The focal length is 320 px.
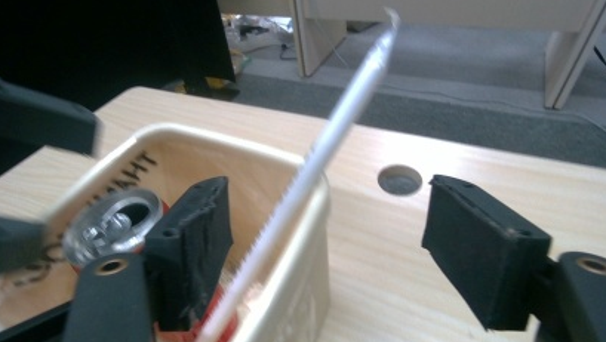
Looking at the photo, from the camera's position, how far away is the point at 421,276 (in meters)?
0.297

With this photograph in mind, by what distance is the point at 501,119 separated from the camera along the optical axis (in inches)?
56.87

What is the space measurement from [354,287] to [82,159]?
448 mm

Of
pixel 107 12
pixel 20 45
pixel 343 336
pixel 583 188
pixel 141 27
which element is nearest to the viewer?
pixel 343 336

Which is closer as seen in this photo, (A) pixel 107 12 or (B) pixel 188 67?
(A) pixel 107 12

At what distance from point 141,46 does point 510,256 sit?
1750 millimetres

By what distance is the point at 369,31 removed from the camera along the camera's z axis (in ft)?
7.440

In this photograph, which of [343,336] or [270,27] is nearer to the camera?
[343,336]

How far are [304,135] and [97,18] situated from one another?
1.307 meters

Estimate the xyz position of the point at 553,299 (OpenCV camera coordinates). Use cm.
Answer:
(4.8, 2.5, 6.2)

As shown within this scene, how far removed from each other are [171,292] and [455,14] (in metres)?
1.643

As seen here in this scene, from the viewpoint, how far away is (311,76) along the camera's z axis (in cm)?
193.0

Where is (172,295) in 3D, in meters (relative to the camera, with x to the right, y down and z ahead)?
(-0.027, 0.026, 0.067)

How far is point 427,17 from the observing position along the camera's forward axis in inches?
56.91

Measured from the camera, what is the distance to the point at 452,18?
1.404 meters

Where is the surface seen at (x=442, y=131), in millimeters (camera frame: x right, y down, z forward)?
(617, -177, 1435)

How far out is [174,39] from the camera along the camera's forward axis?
161.2cm

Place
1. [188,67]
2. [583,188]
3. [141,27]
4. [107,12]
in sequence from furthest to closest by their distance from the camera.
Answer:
[188,67], [141,27], [107,12], [583,188]

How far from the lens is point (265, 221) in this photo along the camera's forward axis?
0.267m

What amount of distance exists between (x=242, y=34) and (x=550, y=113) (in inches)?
81.11

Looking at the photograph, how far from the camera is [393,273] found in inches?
11.85

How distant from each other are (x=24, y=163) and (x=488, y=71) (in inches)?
76.94

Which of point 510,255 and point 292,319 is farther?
point 292,319
